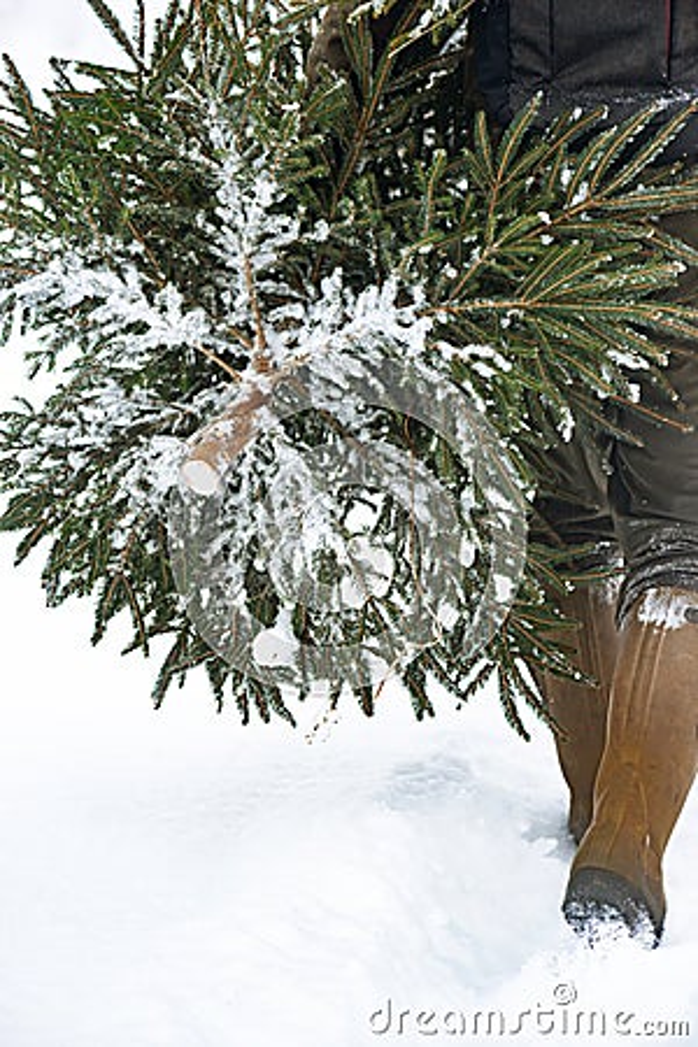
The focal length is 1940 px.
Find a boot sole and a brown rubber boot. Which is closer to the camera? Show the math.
Boot sole: pixel (610, 908), depth ≈ 208.9 cm
Brown rubber boot: pixel (585, 696), depth ≈ 246.4 cm
Compare the depths: 208.9 < 246.4
Closer to the camera: boot sole
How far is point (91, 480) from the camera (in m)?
2.18
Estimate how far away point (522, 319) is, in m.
2.08
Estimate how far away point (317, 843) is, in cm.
237.7
